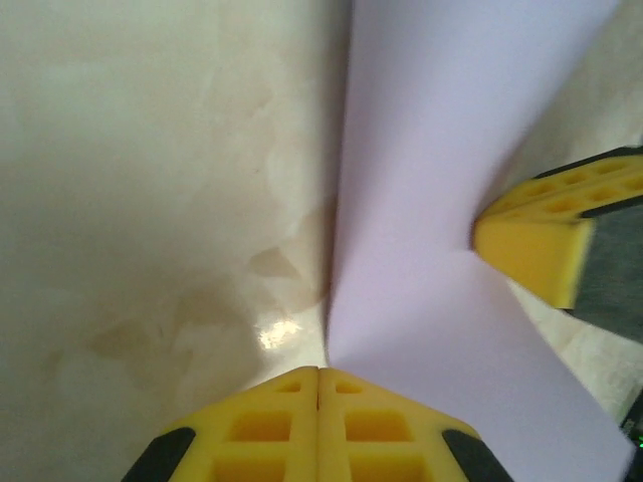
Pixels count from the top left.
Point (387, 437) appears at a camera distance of 73 mm.
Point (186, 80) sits 78 mm from the camera.
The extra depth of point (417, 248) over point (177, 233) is 52 mm.
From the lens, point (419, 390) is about 143 mm away.
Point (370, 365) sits 125 mm from the camera.
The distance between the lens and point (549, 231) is 126 mm.
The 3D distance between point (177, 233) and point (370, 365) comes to 76 mm.
